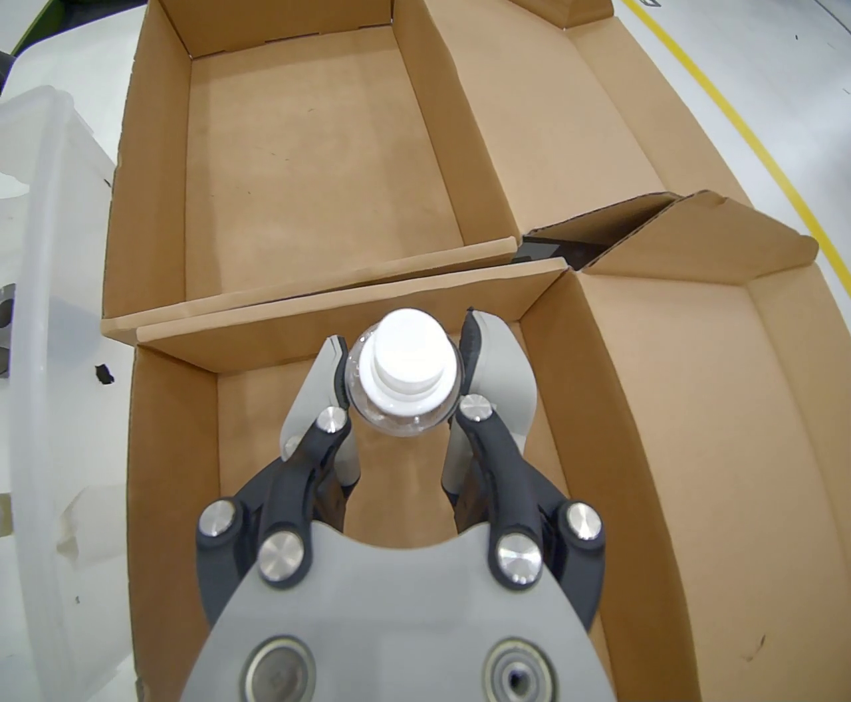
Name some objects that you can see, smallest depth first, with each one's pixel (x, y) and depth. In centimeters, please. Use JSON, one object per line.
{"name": "brown cardboard box", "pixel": [694, 378], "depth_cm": 16.7}
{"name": "brown cardboard box", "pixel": [269, 150], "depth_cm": 25.9}

